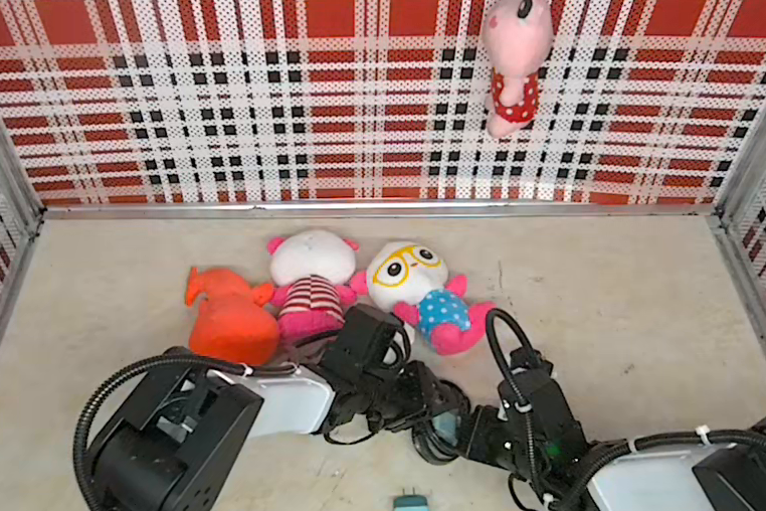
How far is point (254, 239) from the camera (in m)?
1.197
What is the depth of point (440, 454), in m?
0.929
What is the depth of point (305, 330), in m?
1.000
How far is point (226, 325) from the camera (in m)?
0.985
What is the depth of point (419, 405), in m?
0.881
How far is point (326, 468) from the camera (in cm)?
94.0
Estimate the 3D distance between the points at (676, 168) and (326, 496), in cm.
79.6
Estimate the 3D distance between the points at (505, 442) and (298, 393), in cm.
28.2
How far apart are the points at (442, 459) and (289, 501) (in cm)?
19.9
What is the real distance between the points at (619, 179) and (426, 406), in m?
0.615
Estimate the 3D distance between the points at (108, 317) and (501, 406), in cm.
62.2
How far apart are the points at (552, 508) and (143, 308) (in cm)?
66.8
